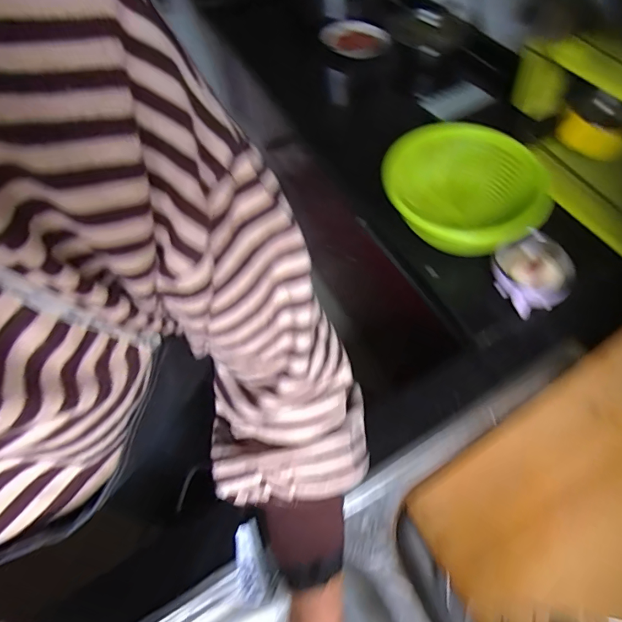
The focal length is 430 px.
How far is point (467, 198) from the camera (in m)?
0.693
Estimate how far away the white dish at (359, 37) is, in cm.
110.9
